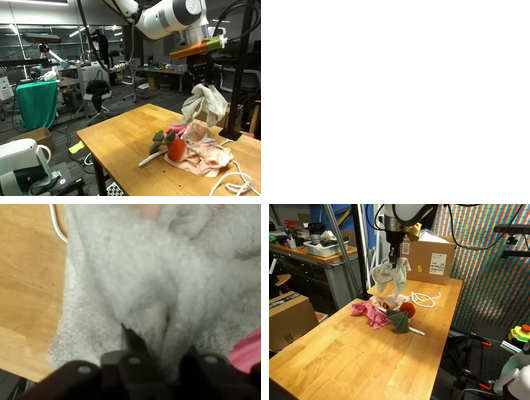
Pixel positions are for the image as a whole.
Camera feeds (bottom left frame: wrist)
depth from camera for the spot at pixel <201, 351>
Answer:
Around 15.2 cm.
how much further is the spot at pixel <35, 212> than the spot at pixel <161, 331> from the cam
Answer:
Around 26.8 cm.
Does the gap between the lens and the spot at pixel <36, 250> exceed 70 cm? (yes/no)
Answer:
No.
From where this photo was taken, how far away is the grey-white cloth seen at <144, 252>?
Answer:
Around 14.5 cm.
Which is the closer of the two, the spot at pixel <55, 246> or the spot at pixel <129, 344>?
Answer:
The spot at pixel <129, 344>.
